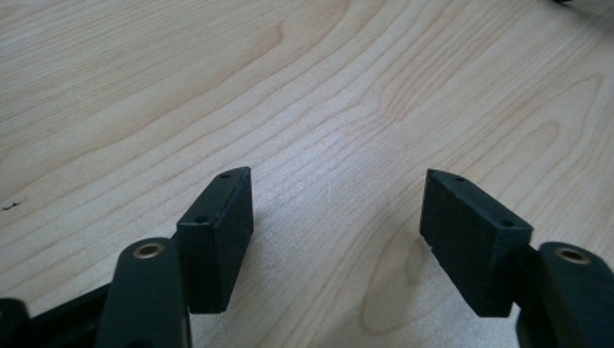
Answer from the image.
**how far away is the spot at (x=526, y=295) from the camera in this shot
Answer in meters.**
0.064 m

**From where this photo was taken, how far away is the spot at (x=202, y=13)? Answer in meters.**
0.166 m

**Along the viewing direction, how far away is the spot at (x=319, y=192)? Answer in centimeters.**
11.6 cm

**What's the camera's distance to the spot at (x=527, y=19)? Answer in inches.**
7.1 in

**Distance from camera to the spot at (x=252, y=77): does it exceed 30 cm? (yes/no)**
no

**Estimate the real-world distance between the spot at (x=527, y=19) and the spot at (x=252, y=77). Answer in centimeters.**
16.4 cm

